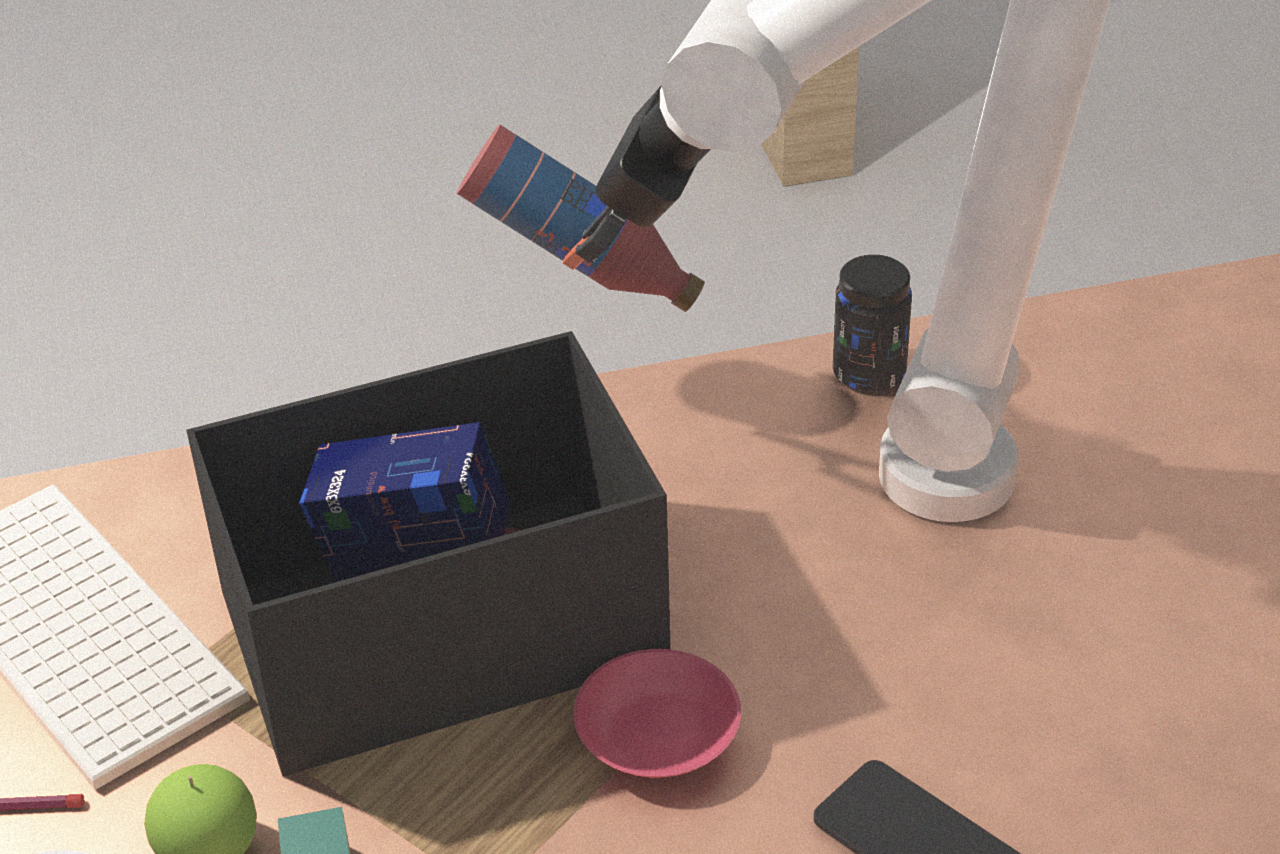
What is the depth value of the bottle at 565,216 in m? Format: JSON -> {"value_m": 1.69}
Tell me the distance between the camera and the bowl at 657,712. I need it in m. Format: JSON -> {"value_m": 1.56}
What is the depth value of the jar at 872,323 in m? Format: JSON -> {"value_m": 1.78}
Judge whether the keyboard at 98,644 lies more than 0.7 m away from the camera. Format: JSON -> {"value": true}
